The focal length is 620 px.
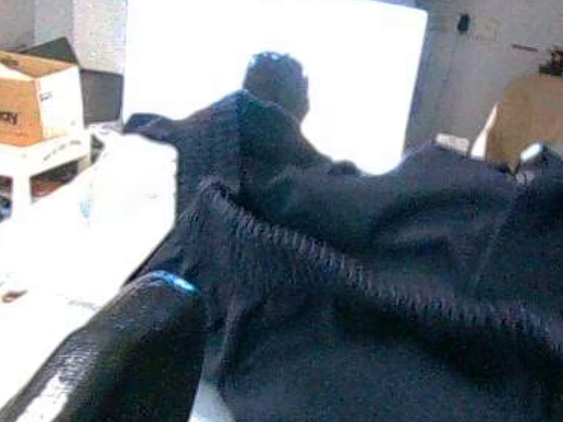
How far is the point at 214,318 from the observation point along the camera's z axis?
0.253 metres

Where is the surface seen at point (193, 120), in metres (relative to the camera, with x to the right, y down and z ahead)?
(-0.045, -0.047, 0.339)

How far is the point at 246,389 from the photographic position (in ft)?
0.782

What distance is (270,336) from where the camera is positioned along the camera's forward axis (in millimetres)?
237

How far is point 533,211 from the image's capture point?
0.784 feet

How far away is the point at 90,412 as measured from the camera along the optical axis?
65 millimetres

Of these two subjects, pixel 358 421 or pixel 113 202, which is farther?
pixel 113 202

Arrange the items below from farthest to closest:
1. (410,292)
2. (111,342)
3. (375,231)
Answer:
(375,231)
(410,292)
(111,342)

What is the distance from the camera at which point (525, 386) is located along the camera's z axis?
0.617 feet

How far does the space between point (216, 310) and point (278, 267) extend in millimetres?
38

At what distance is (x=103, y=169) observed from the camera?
356 mm

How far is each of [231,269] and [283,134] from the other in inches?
4.08

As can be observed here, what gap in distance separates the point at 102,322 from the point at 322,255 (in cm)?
15.0

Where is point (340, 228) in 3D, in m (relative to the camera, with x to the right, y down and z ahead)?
(0.027, 0.008, 0.273)

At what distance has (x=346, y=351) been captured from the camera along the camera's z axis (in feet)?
0.715

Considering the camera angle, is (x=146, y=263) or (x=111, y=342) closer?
(x=111, y=342)

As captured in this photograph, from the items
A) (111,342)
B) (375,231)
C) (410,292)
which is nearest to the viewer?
(111,342)

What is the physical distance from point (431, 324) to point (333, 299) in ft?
0.128

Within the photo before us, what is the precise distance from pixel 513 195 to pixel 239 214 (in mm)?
116

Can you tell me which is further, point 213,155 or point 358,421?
point 213,155

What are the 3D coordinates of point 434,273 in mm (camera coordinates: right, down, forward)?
(65, 27, 251)

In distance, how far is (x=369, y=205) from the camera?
27.6 centimetres
